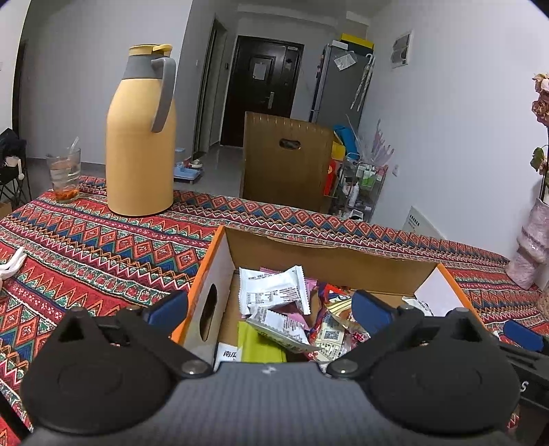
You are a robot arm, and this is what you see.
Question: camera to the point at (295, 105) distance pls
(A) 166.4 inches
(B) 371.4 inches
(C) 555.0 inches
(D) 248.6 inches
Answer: (A)

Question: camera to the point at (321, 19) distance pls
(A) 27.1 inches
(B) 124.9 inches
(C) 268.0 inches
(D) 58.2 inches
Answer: (B)

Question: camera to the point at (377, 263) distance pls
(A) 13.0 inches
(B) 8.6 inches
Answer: (A)

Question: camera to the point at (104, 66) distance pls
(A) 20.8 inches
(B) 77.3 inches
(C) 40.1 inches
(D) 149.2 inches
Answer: (B)

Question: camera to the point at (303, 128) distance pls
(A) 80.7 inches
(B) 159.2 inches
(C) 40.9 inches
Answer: (C)

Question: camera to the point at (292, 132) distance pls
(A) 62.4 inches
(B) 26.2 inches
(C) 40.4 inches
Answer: (C)

